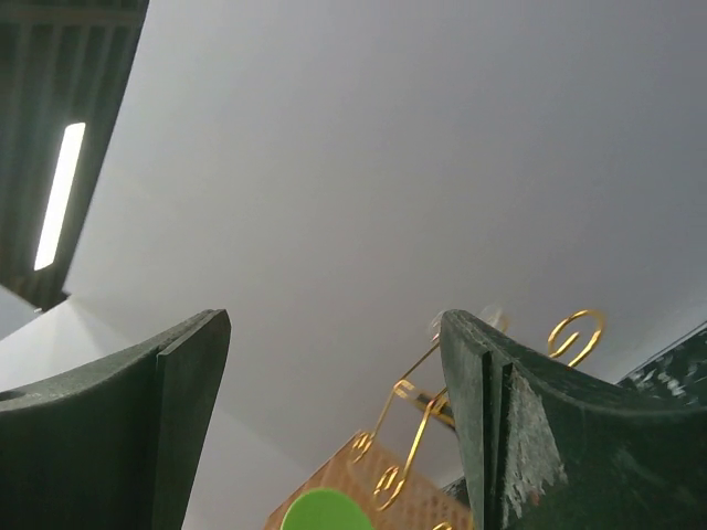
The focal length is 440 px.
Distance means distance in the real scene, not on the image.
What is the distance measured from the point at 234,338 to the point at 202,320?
856 mm

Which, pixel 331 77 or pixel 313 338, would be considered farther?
pixel 313 338

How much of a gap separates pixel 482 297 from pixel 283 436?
591mm

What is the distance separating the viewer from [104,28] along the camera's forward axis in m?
3.087

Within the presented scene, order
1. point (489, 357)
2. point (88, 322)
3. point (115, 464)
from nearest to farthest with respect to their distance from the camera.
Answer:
point (115, 464) < point (489, 357) < point (88, 322)

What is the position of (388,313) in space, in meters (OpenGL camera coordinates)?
(0.062, -0.081, -0.801)

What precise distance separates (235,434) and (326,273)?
52.6cm

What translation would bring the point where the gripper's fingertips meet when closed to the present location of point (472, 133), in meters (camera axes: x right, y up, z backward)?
(0.181, 0.216, -0.485)

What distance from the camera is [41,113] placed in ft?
9.853

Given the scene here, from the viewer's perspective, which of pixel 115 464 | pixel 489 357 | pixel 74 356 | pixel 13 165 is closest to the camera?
pixel 115 464

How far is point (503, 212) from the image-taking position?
668mm

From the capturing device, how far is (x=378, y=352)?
2.765 feet

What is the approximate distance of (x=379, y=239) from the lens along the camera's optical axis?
747 mm

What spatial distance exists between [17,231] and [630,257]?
3.744 meters

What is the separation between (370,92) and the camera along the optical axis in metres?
0.652

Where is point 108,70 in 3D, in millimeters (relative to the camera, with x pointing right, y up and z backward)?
(-1866, 1513, -3268)

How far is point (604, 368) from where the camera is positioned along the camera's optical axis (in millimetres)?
711

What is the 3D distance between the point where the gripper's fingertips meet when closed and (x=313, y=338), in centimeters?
74.3

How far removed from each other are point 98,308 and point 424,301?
0.788 m

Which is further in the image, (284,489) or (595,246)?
(284,489)

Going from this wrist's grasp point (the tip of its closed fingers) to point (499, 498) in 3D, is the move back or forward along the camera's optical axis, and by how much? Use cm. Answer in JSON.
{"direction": "back", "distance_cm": 5.8}

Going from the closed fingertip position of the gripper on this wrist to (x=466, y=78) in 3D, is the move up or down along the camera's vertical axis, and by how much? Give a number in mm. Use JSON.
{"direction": "up", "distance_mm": 283}

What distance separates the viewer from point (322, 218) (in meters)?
0.764

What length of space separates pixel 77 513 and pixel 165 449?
2.7 cm

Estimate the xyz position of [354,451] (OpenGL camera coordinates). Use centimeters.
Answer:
(0.0, -29.2, -69.5)

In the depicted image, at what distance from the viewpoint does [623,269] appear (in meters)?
0.648

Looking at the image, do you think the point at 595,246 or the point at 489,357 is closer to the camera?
the point at 489,357
